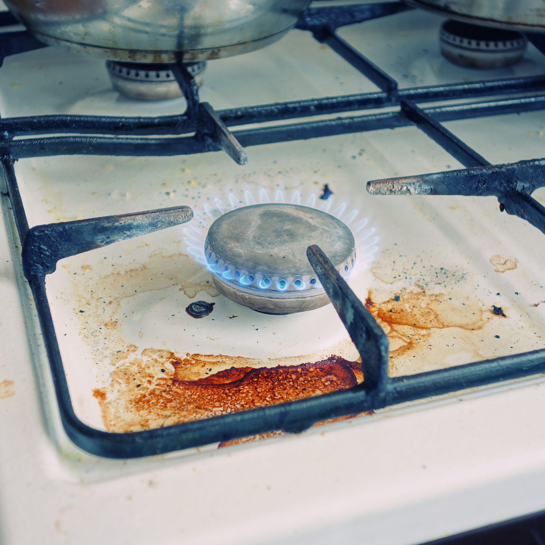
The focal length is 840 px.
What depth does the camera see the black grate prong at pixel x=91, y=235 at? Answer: 39.9 centimeters
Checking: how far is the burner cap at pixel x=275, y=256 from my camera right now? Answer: 41.6 centimeters
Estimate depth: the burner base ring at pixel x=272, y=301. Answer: 41.3 centimeters
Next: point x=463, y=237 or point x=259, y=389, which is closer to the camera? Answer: point x=259, y=389
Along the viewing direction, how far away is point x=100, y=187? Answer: 52.5 centimeters
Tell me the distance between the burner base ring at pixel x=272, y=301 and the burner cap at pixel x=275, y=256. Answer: 2.3 centimeters
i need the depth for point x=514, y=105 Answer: 54.6 centimeters
